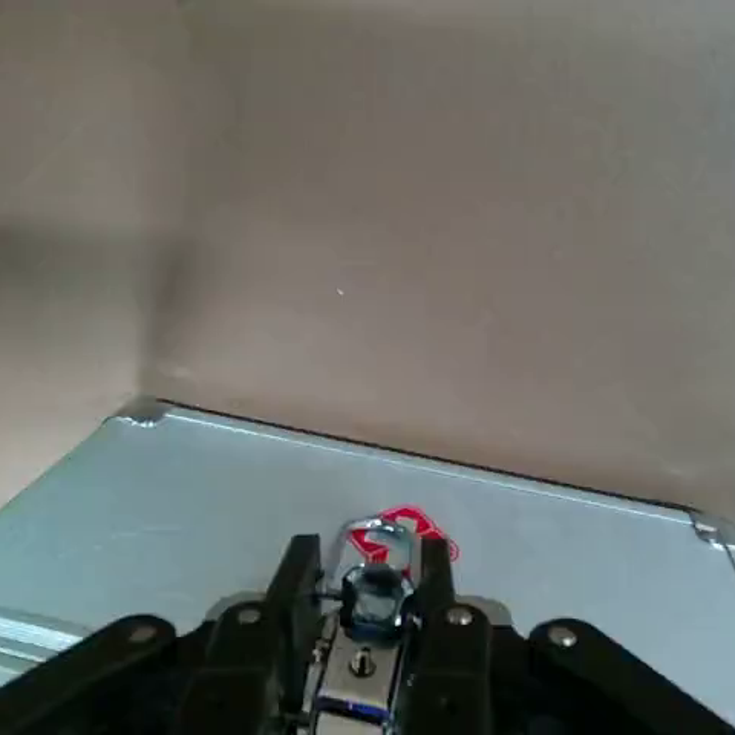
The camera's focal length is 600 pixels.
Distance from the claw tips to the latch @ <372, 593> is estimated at 2cm.
